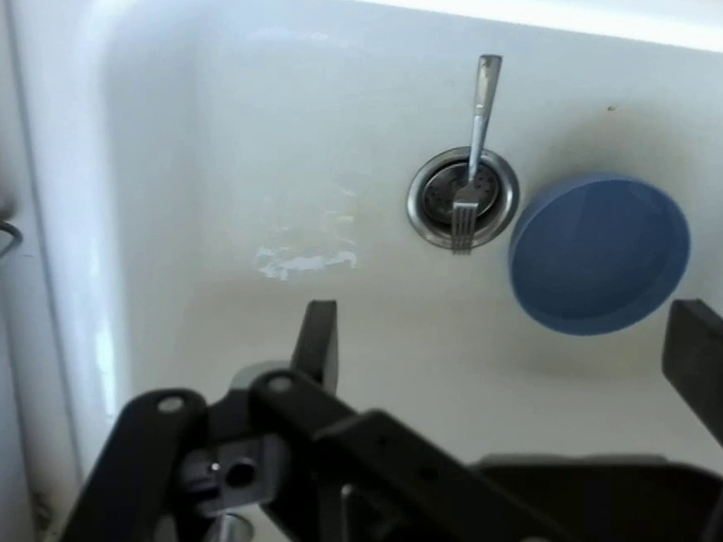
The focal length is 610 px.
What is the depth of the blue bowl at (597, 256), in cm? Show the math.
Real size ≈ 17.7 cm
Edges: (509, 260), (691, 249)
Size in the image = sqrt((691 - 509)^2 + (260 - 249)^2) = 182 px
Depth = focal length * real size / size in the image = 610 * 17.7 / 182 = 59.3 cm
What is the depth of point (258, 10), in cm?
50.6
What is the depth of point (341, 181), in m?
0.599
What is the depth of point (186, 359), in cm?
61.1
